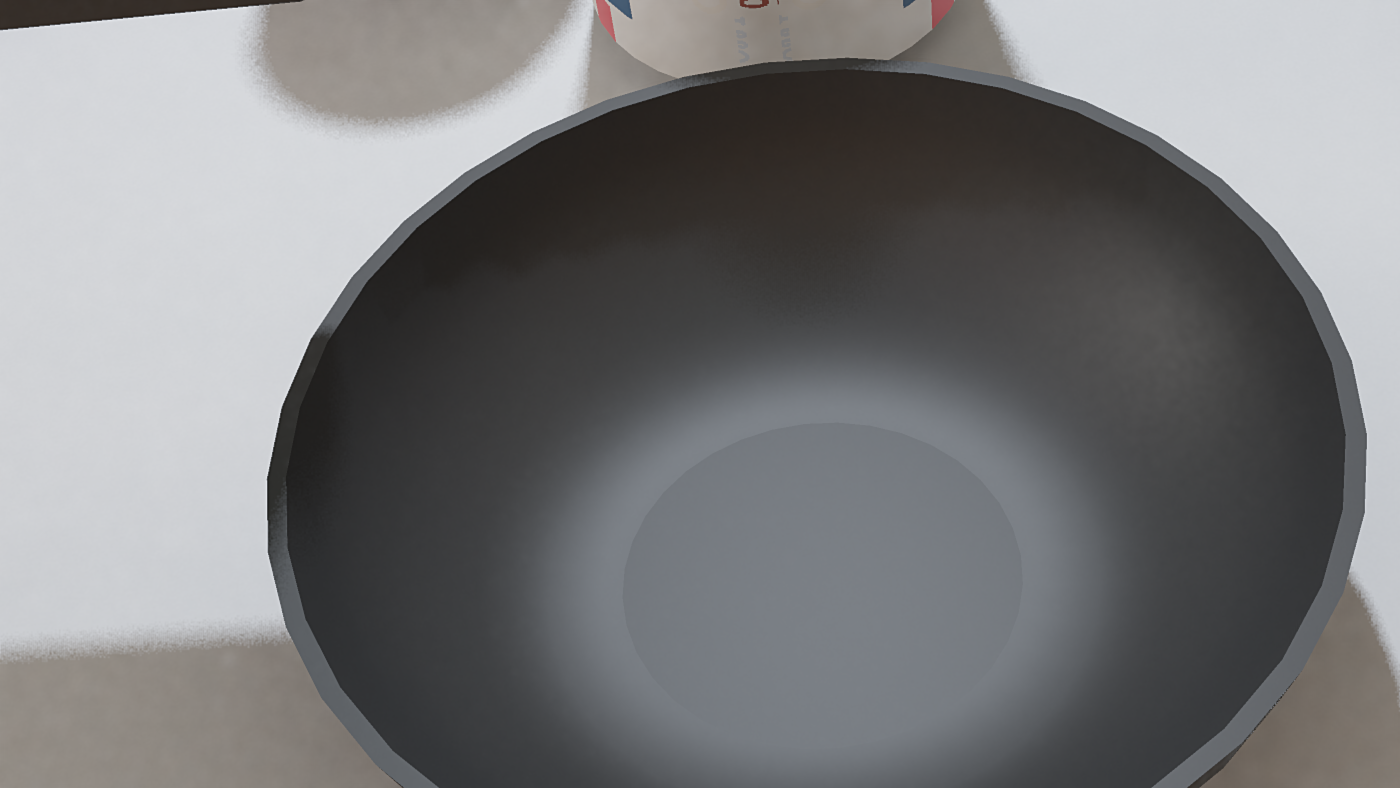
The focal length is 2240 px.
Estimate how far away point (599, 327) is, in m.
0.395
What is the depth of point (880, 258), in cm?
39.8
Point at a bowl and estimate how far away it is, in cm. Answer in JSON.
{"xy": [819, 451], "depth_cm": 38.5}
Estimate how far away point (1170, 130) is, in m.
0.433
